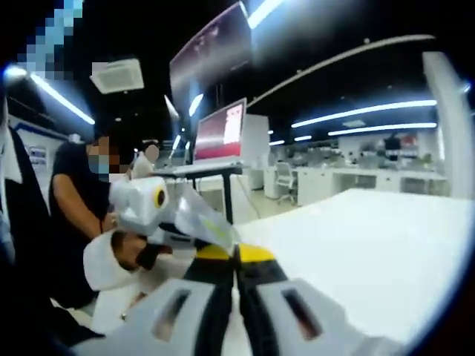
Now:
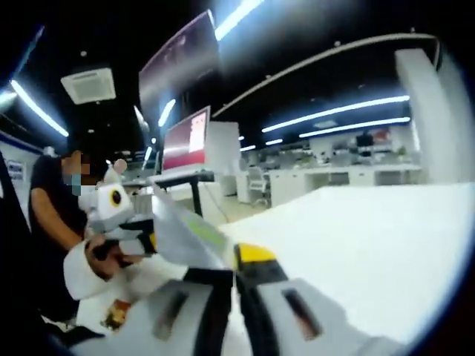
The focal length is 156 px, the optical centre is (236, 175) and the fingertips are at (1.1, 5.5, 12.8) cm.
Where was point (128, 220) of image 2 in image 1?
[164, 220]
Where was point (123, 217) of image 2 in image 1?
[162, 217]
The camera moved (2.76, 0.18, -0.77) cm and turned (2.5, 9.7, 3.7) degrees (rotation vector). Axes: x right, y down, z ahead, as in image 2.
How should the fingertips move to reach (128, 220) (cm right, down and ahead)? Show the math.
Match in image 1: (164, 220)
Lens distortion: too large to triangulate
Estimated depth ≈ 19.8 cm
Right of the camera ≈ -17.4 cm
Down from the camera ≈ 7.2 cm
From the fingertips = (right, down, depth) − fingertips = (-17.4, 7.2, 19.8) − (1.1, 5.5, 12.8) = (-18.5, 1.7, 7.0) cm
Between the fingers? no
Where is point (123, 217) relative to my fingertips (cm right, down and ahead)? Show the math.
Match in image 1: (162, 217)
Lens distortion: too large to triangulate
Estimated depth ≈ 18.9 cm
Right of the camera ≈ -17.5 cm
Down from the camera ≈ 6.5 cm
From the fingertips = (right, down, depth) − fingertips = (-17.5, 6.5, 18.9) − (1.1, 5.5, 12.8) = (-18.6, 1.0, 6.1) cm
Between the fingers? no
